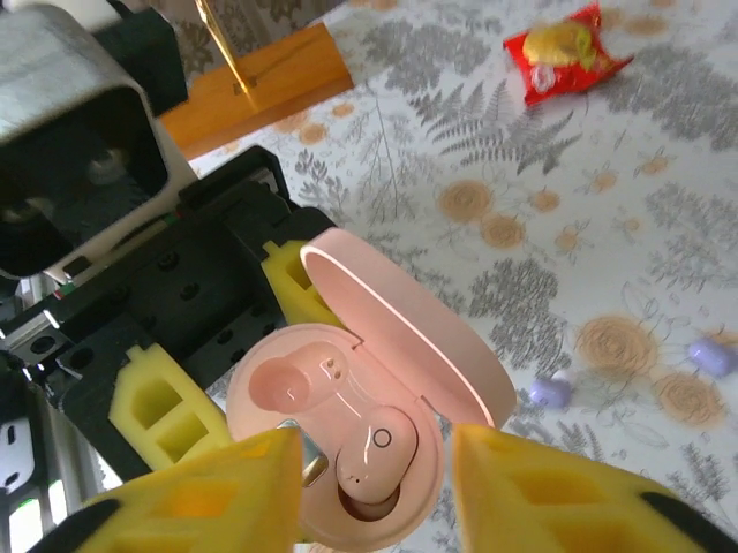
> Approach-axis distance from fingertips to the lilac earbud at 713,357, please.
12.0 cm
> I need to center on the lilac earbud at 713,357. Shift left or right?
right
> what in-plane offset gets the end effector aligned with the pink earbud at 375,457 in the wrist cam view
left by 0.1 cm; down by 0.6 cm
